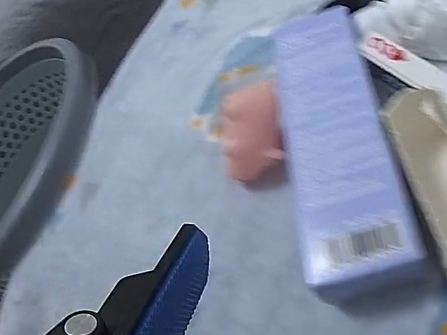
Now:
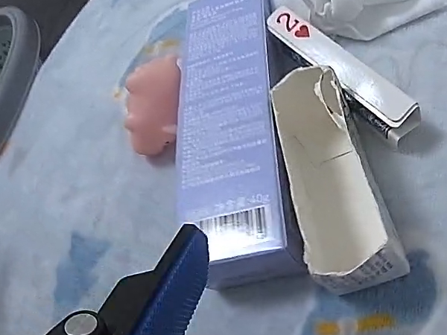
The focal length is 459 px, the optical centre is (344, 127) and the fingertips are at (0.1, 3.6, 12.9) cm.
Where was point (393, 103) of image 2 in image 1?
out of view
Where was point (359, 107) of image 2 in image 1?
out of view
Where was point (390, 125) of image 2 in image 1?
out of view
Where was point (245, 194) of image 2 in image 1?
[374, 211]
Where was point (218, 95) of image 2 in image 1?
[326, 118]
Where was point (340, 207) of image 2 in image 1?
out of view
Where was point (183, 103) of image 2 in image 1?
[289, 128]
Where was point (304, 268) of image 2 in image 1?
[436, 275]
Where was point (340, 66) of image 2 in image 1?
[439, 86]
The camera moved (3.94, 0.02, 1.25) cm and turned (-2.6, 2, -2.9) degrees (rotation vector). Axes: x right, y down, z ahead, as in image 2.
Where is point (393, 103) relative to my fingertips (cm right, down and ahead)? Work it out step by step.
Match in image 1: out of view, so can't triangulate
Estimated depth ≈ 18.4 cm
Right of the camera = (x - centre x) · depth / focal length = (393 - 344) · 18.4 / 459 = 2.0 cm
Down from the camera = (y - centre y) · depth / focal length = (103 - 127) · 18.4 / 459 = -1.0 cm
From the fingertips = (right, down, depth) - fingertips = (2.0, -1.0, 18.4) - (0.1, 3.6, 12.9) = (1.9, -4.6, 5.5) cm
If I closed now, would that point be between the fingertips? no
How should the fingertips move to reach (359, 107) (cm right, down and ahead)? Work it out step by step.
Match in image 1: out of view, so can't triangulate
Estimated depth ≈ 19.5 cm
Right of the camera = (x - centre x) · depth / focal length = (359 - 344) · 19.5 / 459 = 0.6 cm
Down from the camera = (y - centre y) · depth / focal length = (107 - 127) · 19.5 / 459 = -0.8 cm
From the fingertips = (right, down, depth) - fingertips = (0.6, -0.8, 19.5) - (0.1, 3.6, 12.9) = (0.5, -4.4, 6.6) cm
If I closed now, would that point be between the fingertips? no
